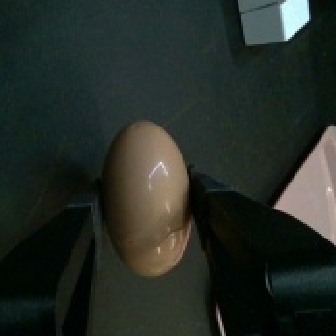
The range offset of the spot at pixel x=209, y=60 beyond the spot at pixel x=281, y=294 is 138 mm.
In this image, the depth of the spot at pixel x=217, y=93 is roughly 222 mm.
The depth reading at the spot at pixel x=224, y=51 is 224 mm.
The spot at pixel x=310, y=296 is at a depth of 77 mm.
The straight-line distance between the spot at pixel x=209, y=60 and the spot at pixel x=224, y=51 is 17 mm.
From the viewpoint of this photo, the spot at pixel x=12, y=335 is 68 mm away.
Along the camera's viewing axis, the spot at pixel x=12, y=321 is 68 mm out.
